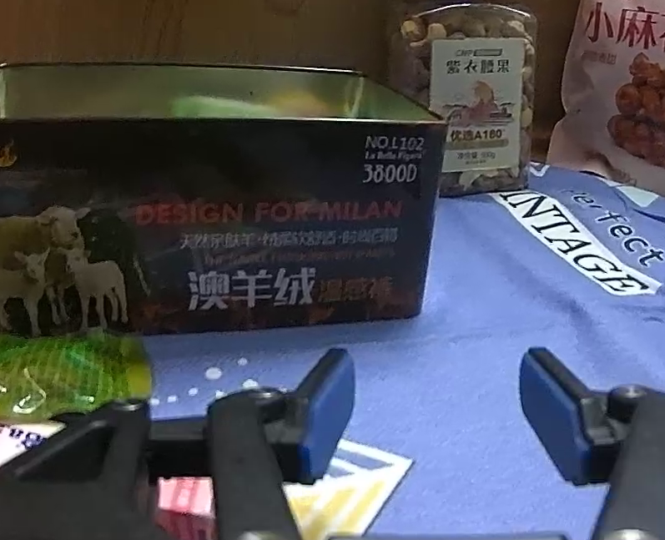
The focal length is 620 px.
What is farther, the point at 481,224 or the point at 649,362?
the point at 481,224

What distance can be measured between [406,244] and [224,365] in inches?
3.41

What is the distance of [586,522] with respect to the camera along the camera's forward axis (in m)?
0.165

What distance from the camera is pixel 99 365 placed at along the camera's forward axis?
19.7cm

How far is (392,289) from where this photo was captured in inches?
10.05

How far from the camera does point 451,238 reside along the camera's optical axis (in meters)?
0.337

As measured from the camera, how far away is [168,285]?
227 millimetres

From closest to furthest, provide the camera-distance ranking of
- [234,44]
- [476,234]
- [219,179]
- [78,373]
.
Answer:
[78,373] < [219,179] < [476,234] < [234,44]

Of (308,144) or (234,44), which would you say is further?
(234,44)

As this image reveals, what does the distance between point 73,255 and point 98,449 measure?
13.6 cm

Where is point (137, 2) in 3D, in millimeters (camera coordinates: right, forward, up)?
(-144, 394, 182)

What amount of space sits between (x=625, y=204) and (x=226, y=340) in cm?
28.4

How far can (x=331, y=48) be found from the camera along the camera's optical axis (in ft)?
1.466

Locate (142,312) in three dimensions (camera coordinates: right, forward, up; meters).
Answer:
(-0.072, 0.228, -0.017)

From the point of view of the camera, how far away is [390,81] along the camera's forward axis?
41.7cm

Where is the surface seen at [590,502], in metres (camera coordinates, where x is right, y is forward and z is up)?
(0.077, 0.172, -0.074)

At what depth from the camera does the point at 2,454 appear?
144 mm

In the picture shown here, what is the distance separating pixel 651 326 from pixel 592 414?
18.5 centimetres

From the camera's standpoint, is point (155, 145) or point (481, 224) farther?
point (481, 224)

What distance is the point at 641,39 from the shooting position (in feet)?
1.299

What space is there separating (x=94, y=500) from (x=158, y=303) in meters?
0.163

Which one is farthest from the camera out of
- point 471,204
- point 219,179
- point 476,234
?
point 471,204

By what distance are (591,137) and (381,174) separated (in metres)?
0.303
